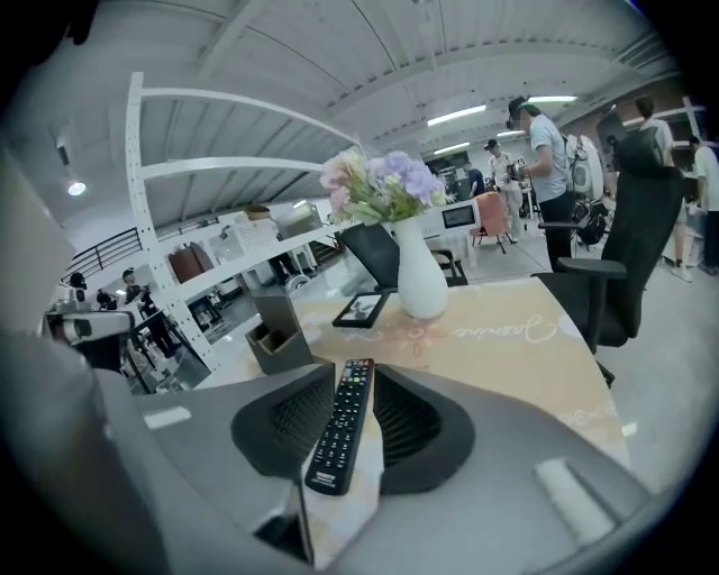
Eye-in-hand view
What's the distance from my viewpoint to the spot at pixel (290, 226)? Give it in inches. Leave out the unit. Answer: 54.4
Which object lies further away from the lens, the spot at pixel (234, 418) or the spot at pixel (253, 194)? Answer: spot at pixel (253, 194)
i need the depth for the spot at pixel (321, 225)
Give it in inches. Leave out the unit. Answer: 56.6
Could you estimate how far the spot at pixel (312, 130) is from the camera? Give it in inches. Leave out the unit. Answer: 43.8
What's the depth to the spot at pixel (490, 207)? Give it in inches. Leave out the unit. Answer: 77.1
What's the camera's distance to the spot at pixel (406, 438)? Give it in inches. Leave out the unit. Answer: 2.8
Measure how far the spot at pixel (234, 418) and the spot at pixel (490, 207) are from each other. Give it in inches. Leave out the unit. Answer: 116.7
